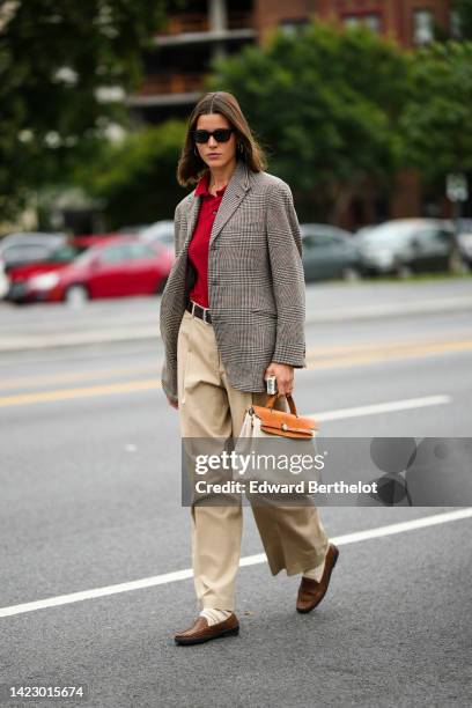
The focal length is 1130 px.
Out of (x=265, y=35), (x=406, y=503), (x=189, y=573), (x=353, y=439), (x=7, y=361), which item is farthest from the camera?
(x=265, y=35)

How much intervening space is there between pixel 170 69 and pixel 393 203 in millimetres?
15247

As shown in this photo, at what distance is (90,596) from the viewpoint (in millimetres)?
4836

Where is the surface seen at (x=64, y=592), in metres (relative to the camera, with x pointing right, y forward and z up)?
(-0.75, 4.89, -1.04)

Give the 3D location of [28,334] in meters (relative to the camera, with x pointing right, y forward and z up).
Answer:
(-3.14, 17.05, 0.29)

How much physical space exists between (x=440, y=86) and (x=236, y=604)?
57.1 feet

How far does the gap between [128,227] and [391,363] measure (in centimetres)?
3876

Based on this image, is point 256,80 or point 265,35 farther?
point 265,35

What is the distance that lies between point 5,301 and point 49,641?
22.3m

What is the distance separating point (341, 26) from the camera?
1984 inches

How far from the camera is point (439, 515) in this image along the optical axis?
6.17 meters

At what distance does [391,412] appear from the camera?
935cm

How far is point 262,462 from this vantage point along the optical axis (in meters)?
4.13

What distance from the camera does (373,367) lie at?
12445mm

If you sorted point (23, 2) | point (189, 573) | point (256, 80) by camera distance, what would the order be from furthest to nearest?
point (256, 80)
point (23, 2)
point (189, 573)

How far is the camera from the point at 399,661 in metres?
4.02

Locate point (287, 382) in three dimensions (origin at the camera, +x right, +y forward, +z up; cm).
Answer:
(19, 424, -11)

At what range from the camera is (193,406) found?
429 centimetres

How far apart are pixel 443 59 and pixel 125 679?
11.4 meters

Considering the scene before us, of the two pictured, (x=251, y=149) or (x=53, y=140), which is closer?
(x=251, y=149)

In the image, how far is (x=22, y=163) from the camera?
28.1m

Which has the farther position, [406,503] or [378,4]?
[378,4]

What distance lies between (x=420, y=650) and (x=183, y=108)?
57.6 m
